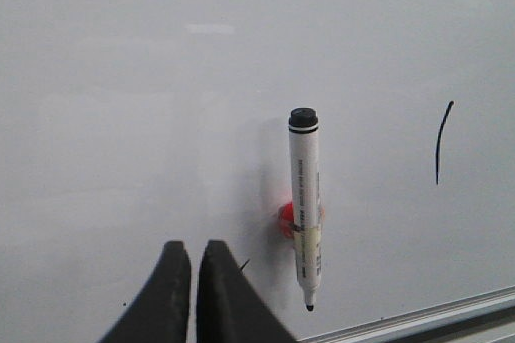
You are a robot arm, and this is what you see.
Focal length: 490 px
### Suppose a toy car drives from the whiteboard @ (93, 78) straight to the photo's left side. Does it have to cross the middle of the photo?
no

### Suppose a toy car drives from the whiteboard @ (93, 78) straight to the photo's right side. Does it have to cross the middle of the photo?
yes

